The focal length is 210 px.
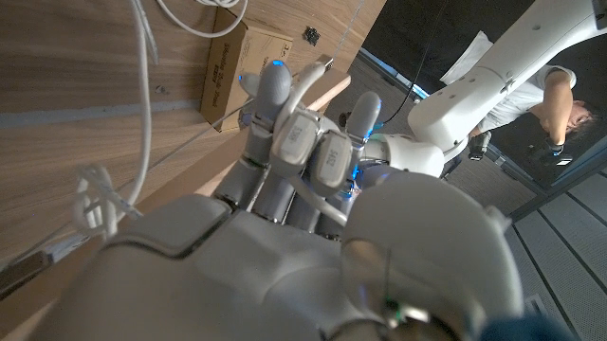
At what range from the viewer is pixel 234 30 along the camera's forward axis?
0.361m

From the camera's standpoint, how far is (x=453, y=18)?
1.397 m

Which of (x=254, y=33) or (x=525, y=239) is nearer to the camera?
(x=254, y=33)

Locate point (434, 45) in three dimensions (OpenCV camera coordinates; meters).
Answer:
(0.930, -0.890, 1.537)

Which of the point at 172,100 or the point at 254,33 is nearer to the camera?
the point at 254,33

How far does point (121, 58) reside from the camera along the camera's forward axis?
0.990 ft

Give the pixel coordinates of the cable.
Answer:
[305, 83]

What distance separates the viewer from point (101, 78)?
29.9 cm

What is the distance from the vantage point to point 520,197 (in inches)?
69.89

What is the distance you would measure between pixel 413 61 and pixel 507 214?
58.29 inches

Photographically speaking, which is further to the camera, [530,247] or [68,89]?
[530,247]

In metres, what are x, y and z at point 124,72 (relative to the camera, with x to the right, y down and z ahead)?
(-0.273, -0.146, 0.315)

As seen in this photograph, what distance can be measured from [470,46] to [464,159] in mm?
883

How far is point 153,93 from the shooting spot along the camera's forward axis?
14.42 inches

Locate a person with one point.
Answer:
(560, 95)

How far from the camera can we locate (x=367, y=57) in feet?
6.903

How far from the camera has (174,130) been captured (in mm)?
449

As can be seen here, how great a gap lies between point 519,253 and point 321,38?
6.673ft

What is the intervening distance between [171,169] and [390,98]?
6.829 ft
